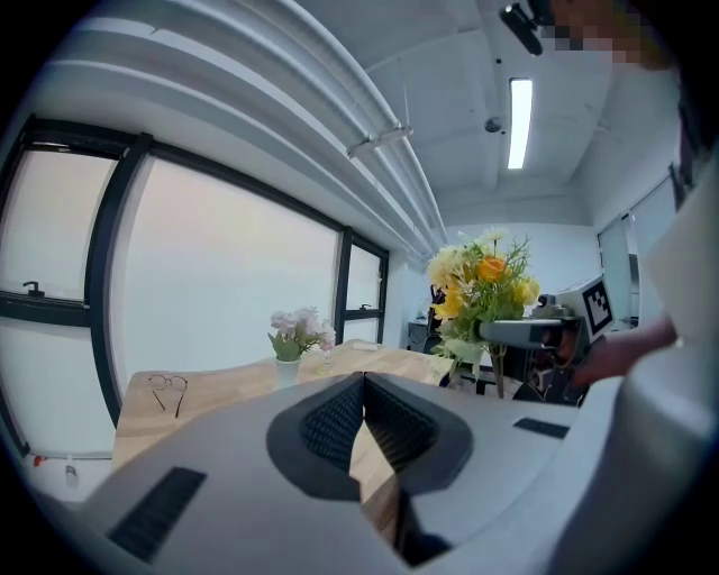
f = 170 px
lens-to-pixel [391, 325] distance: 2.24 meters
range to the pink flowers at [298, 329]: 0.32 meters
pixel [320, 193] distance from lens: 1.03 meters
estimated depth of pixel [509, 271]: 0.16 meters
lens-to-pixel [309, 299] distance: 1.37 meters
pixel [383, 228] depth: 1.64 meters
pixel [426, 206] camera distance: 1.44 meters
